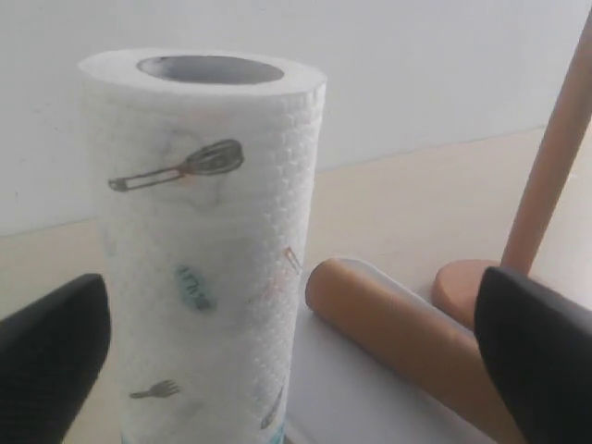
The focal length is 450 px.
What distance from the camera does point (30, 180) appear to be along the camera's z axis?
0.496 meters

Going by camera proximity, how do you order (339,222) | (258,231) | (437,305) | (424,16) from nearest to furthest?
(258,231) → (437,305) → (339,222) → (424,16)

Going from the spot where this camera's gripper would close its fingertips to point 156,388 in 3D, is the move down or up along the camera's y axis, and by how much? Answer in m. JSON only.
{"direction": "down", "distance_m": 0.040}

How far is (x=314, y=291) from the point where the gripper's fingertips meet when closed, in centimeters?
28.4

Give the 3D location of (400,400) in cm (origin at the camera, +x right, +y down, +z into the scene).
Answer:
(7.7, 14.5, 33.4)

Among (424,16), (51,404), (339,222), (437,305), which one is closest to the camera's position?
(51,404)

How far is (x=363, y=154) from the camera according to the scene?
789 mm

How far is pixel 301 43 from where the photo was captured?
620 mm

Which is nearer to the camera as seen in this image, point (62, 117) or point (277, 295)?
point (277, 295)

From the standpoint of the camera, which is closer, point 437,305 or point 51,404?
point 51,404

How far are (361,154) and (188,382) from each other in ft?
2.128

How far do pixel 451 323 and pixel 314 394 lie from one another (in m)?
0.113

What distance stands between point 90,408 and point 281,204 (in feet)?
0.827

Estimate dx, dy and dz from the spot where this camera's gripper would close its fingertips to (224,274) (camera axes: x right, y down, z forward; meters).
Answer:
(-0.025, -0.007, 0.035)

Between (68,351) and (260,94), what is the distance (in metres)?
0.082

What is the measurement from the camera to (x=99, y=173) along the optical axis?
0.144 meters

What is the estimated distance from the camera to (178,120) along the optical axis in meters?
0.129

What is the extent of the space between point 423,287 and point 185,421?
1.111 ft

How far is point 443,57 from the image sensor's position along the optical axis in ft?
2.611

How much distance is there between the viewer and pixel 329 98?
27.21 inches

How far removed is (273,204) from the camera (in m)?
0.150

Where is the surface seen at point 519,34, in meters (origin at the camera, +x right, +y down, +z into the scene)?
(0.433, -0.321, 0.886)

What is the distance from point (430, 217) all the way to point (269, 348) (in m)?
0.488

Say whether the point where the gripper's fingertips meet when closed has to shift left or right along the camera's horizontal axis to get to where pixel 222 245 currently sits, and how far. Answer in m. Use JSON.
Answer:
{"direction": "left", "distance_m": 0.025}

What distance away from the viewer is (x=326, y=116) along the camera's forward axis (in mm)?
703

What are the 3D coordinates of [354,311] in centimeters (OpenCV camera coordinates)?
(4.9, 9.0, 37.2)

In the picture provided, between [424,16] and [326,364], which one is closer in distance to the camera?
[326,364]
